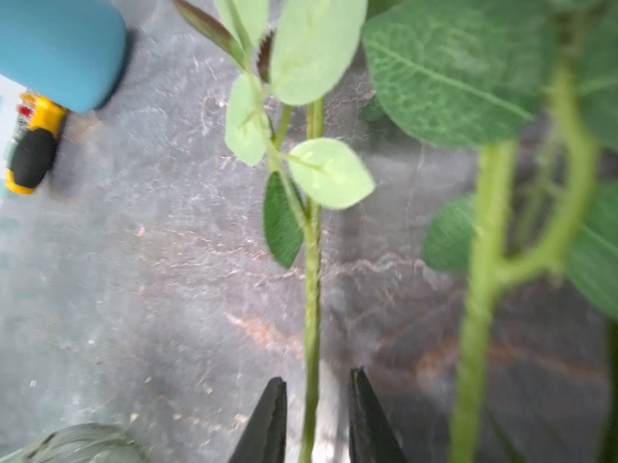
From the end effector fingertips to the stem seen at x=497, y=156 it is 86 millimeters.
